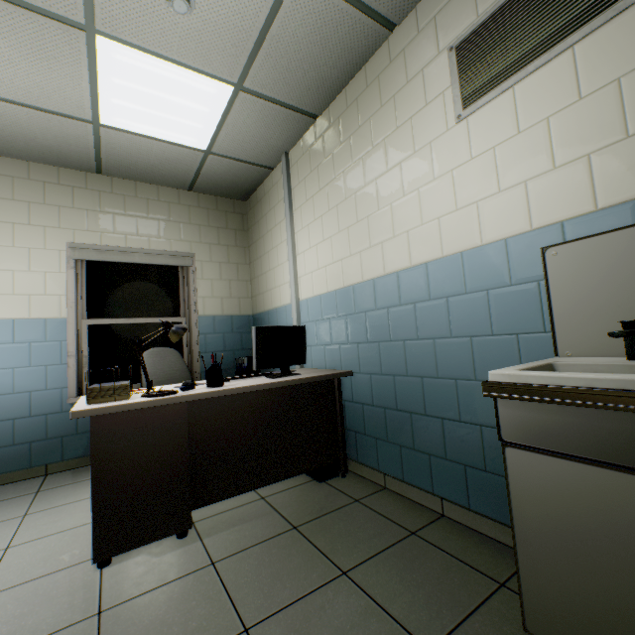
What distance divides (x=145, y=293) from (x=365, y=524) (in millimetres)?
3626

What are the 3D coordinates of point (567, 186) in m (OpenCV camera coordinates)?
(1.12, -0.59, 1.43)

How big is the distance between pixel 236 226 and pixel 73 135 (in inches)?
78.9

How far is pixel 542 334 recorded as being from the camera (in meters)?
1.52

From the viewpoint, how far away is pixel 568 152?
1425 mm

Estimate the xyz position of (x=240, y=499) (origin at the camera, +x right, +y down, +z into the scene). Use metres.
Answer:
(-0.58, 1.37, 2.39)

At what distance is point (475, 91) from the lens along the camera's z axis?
1.76 metres

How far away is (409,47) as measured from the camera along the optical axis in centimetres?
215

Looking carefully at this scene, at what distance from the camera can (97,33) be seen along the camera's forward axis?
2127mm

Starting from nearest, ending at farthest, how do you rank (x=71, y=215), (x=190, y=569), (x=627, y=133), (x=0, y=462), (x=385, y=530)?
(x=627, y=133)
(x=190, y=569)
(x=385, y=530)
(x=0, y=462)
(x=71, y=215)

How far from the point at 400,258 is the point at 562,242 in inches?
38.3

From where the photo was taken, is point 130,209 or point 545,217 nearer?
point 545,217

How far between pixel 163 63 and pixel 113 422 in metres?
2.56

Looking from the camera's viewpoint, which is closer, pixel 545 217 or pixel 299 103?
pixel 545 217

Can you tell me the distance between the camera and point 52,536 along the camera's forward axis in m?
2.08

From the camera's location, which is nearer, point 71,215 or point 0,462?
point 0,462

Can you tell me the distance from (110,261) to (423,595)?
4.13 metres

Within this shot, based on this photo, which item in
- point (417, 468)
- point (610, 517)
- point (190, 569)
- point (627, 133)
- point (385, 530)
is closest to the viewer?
point (610, 517)

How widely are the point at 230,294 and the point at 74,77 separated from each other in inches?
103

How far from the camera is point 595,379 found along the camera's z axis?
2.87 ft

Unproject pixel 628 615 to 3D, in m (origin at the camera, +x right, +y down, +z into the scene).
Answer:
(0.84, 0.81, 0.86)

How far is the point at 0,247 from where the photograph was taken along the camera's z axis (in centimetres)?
323

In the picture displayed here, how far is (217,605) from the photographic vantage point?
1.42 m
